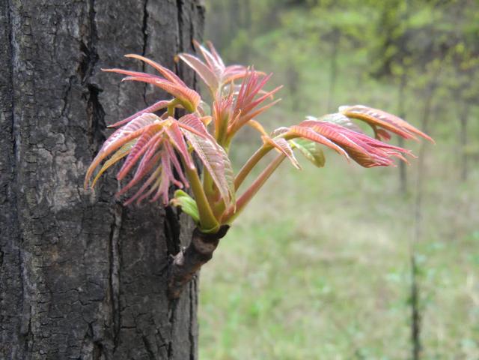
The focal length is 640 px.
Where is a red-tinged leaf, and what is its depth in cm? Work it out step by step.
Location: (358, 144)
Opposite edges: (303, 121), (400, 157)
Size in pixels = √((400 - 303)² + (157 - 121)²) = 103 px
Physical size ≈ 4.3 cm
Distance = focal length · physical size / size in pixels = 640 · 4.3 / 103 = 26.7 cm
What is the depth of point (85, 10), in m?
0.312
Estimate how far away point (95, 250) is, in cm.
31.0
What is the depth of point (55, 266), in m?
0.306
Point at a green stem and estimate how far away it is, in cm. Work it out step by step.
Location: (251, 190)
Opposite edges: (224, 223), (283, 154)
Size in pixels = √((283 - 224)² + (223 - 154)²) = 91 px
Physical size ≈ 4.2 cm
Distance = focal length · physical size / size in pixels = 640 · 4.2 / 91 = 29.5 cm
